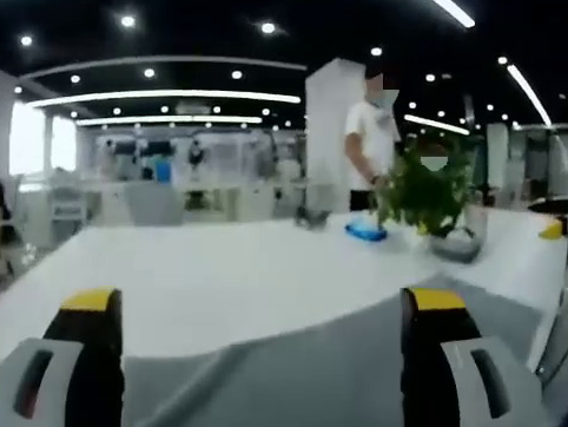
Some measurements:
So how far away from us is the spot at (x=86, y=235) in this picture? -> roughly 0.82 meters
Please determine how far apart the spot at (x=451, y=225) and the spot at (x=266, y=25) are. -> roughly 3.35 meters
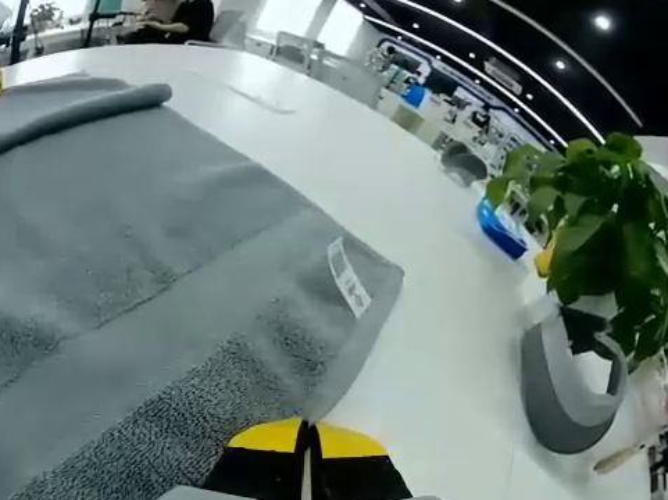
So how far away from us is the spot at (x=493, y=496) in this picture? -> roughly 0.12 meters
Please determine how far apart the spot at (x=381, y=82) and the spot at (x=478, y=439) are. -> roughly 1.85 meters
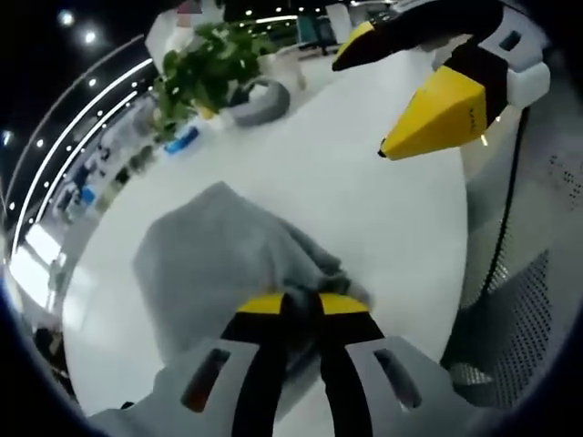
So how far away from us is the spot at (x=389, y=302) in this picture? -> roughly 0.12 meters
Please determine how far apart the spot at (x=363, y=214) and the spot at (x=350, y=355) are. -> roughly 0.14 meters
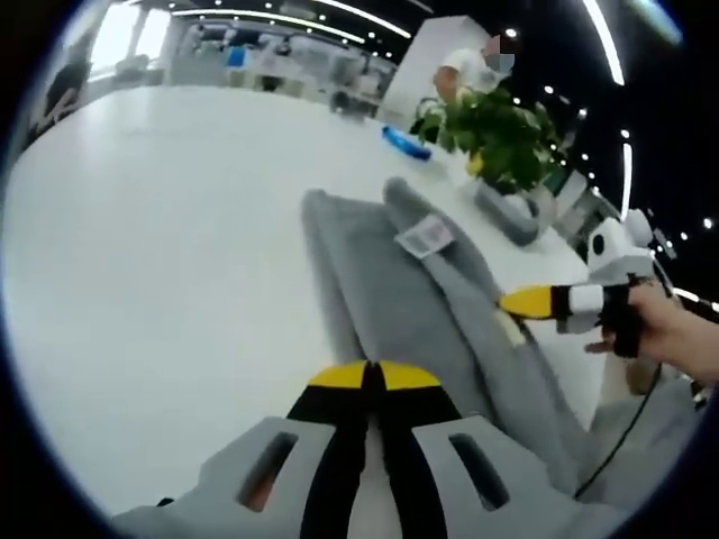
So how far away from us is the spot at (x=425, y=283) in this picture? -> roughly 0.18 meters
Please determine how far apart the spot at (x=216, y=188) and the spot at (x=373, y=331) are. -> roughly 0.20 meters
